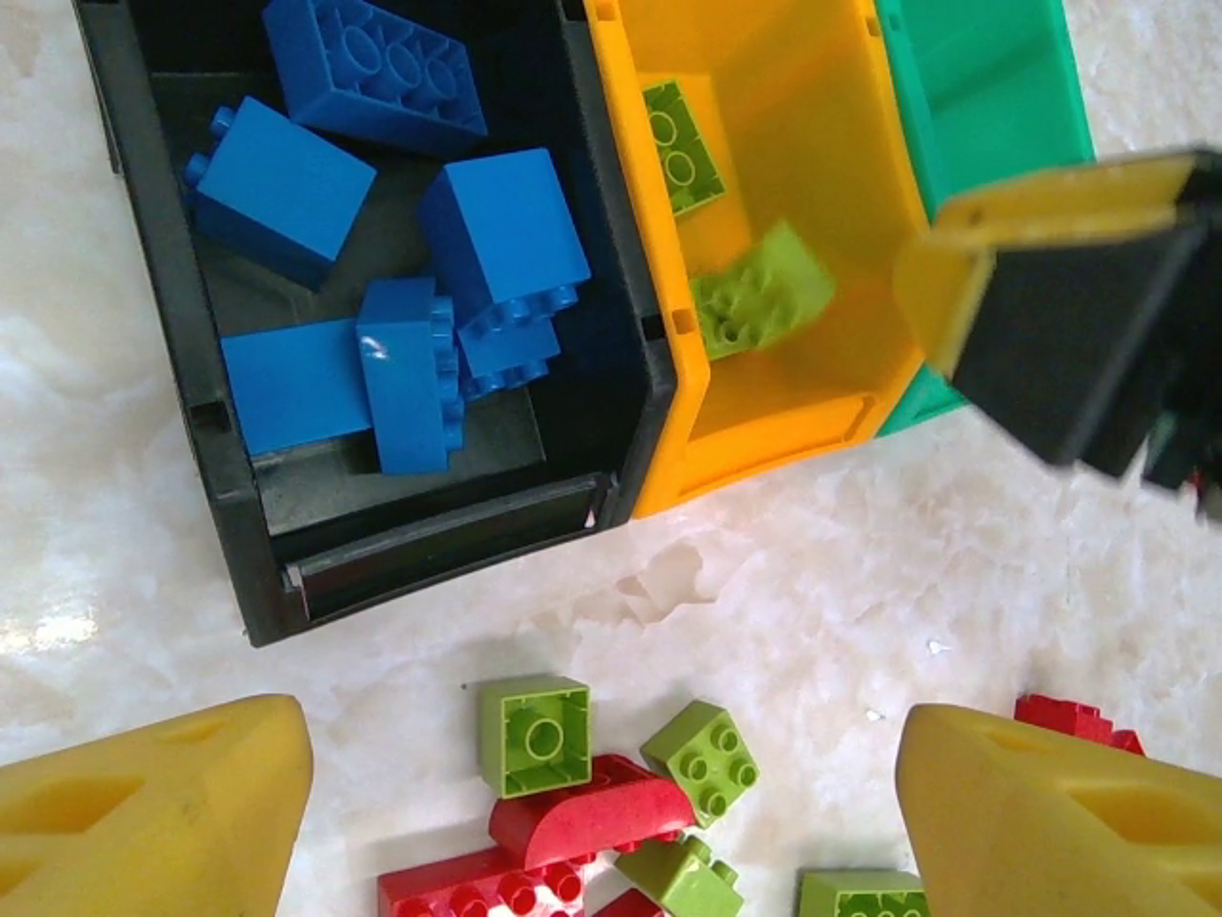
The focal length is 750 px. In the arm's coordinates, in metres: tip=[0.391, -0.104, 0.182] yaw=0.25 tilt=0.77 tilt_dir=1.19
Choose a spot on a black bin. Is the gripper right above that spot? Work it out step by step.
Black bin: at (199, 363)
Going straight down, the gripper lands at: (343, 634)
Offset right in the picture: about -0.047 m
Offset up in the picture: about 0.062 m
Picture right, in the arm's axes = (cos(yaw), sin(yaw)) = (cos(0.25), sin(0.25)) = (0.969, 0.247)
Picture up, in the arm's axes = (-sin(yaw), cos(yaw)) = (-0.247, 0.969)
Move = offset right * picture right + offset up * picture up = -0.047 * (0.969, 0.247) + 0.062 * (-0.247, 0.969) = (-0.061, 0.048) m
Target = tip + move = (0.391, -0.104) + (-0.061, 0.048) = (0.330, -0.056) m
Length of the move = sqrt((-0.061)^2 + 0.048^2) = 0.078 m
Lined up (within 0.02 m)? 0.078 >= 0.02, so no
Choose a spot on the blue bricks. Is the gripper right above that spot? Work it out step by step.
Blue bricks: at (503, 234)
Going straight down, the gripper lands at: (343, 634)
Offset right in the picture: about 0.022 m
Offset up in the picture: about 0.109 m
Picture right, in the arm's axes = (cos(yaw), sin(yaw)) = (cos(0.25), sin(0.25)) = (0.969, 0.247)
Picture up, in the arm's axes = (-sin(yaw), cos(yaw)) = (-0.247, 0.969)
Move = offset right * picture right + offset up * picture up = 0.022 * (0.969, 0.247) + 0.109 * (-0.247, 0.969) = (-0.006, 0.111) m
Target = tip + move = (0.391, -0.104) + (-0.006, 0.111) = (0.385, 0.007) m
Length of the move = sqrt((-0.006)^2 + 0.111^2) = 0.111 m
Lined up (within 0.02 m)? 0.111 >= 0.02, so no
